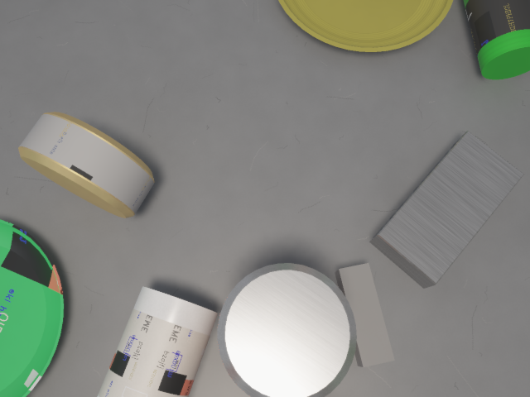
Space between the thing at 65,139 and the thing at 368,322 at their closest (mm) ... 142 mm
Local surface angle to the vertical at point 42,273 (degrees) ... 55 degrees
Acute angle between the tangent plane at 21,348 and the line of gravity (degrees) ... 90 degrees
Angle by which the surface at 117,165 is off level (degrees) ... 44 degrees
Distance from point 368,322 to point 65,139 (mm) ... 228 mm
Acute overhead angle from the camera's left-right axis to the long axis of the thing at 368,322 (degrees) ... 78 degrees
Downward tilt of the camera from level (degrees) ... 73 degrees
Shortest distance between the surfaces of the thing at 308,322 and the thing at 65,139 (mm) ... 92 mm
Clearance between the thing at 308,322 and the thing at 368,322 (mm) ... 18 mm
